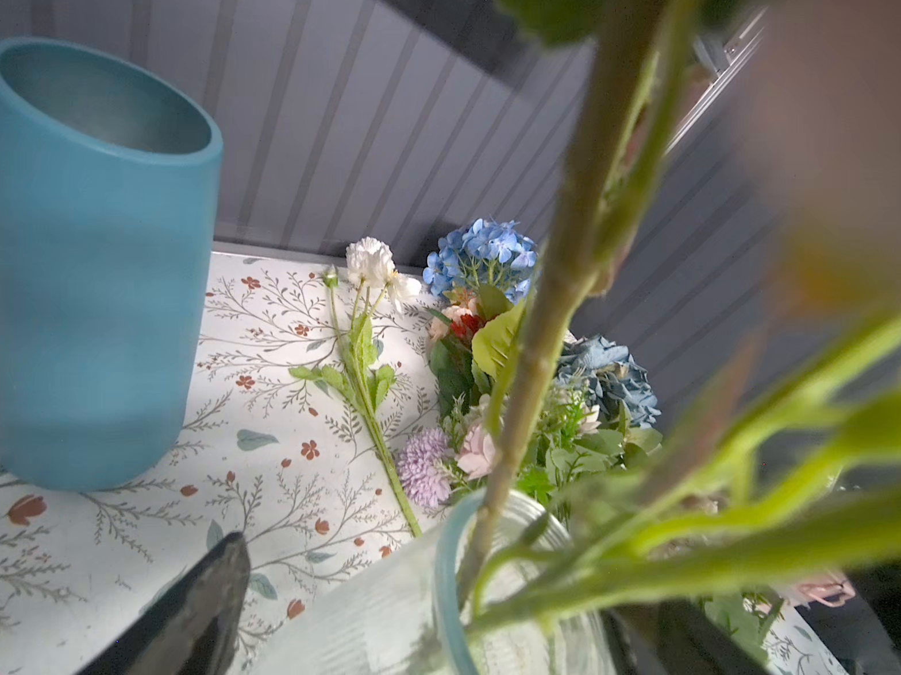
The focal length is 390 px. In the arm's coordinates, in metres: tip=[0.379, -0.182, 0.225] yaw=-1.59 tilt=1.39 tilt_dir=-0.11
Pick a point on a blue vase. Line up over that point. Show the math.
Blue vase: at (95, 271)
Going straight down, the gripper lands at: (415, 554)
Offset right in the image ≈ -0.120 m
Offset up in the image ≈ 0.088 m
Image right, in the arm's axes = (cos(yaw), sin(yaw)) = (cos(-1.59), sin(-1.59)) = (-0.019, -1.000)
Image up, in the arm's axes = (-sin(yaw), cos(yaw)) = (1.000, -0.019)
Move = offset right × image right + offset up × image up = -0.120 × (-0.019, -1.000) + 0.088 × (1.000, -0.019) = (0.090, 0.118) m
Target = tip + move = (0.379, -0.182) + (0.090, 0.118) = (0.469, -0.064) m
Length of the move = √(0.090² + 0.118²) = 0.148 m
Already lined up (within 0.02 m)? 0.148 ≥ 0.02, so no
